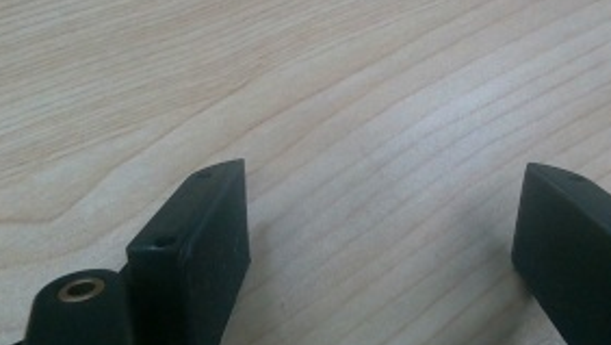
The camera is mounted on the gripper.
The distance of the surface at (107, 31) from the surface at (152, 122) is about 39 millimeters.
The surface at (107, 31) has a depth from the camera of 144 millimeters.
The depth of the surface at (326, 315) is 99 millimeters.
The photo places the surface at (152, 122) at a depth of 127 millimeters.
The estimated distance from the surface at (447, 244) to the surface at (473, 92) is 46 millimeters.
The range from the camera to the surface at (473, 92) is 126 millimeters.
